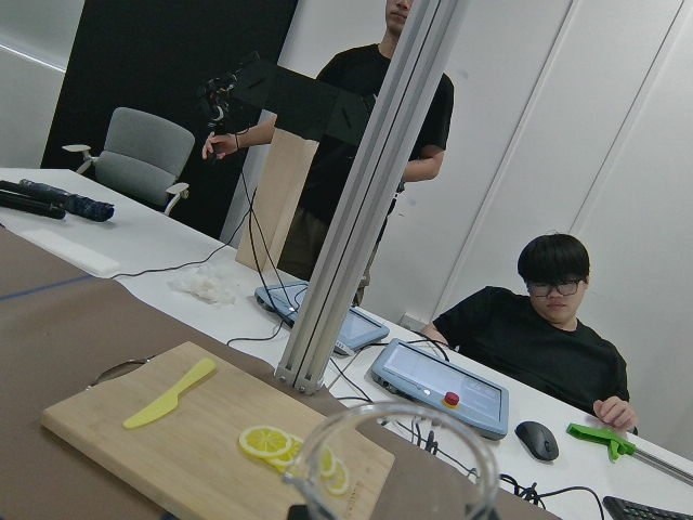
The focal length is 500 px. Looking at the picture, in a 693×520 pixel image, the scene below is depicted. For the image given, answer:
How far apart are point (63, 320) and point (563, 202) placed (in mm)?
2218

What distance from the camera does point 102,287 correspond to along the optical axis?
798 millimetres

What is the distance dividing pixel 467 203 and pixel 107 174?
1855 mm

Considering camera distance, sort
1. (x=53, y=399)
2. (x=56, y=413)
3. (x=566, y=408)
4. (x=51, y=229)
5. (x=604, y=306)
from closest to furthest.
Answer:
1. (x=56, y=413)
2. (x=53, y=399)
3. (x=51, y=229)
4. (x=566, y=408)
5. (x=604, y=306)

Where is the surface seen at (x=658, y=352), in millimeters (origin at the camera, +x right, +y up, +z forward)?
(1475, -447, 2369)

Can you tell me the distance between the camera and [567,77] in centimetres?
228.3

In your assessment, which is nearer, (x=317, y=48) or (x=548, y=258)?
(x=548, y=258)

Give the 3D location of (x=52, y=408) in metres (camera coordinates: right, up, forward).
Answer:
(-0.299, -0.153, 0.506)

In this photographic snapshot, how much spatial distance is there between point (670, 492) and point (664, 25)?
77.95 inches

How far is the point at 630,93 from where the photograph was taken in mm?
2222

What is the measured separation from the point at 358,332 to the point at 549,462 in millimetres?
483

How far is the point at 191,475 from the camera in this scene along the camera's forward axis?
0.491 meters

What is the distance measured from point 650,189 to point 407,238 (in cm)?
113.2

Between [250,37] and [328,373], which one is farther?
[250,37]

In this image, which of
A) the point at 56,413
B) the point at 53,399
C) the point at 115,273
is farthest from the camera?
the point at 115,273

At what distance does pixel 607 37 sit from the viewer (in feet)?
7.262

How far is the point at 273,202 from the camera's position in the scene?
1.382 metres

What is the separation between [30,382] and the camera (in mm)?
556

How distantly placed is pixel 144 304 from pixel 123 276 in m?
0.347

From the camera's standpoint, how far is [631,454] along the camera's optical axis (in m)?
1.159

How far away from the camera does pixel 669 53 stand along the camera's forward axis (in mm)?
2157

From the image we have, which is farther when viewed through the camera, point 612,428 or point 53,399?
point 612,428

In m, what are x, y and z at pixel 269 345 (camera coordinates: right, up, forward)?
(-0.165, -0.181, 1.046)
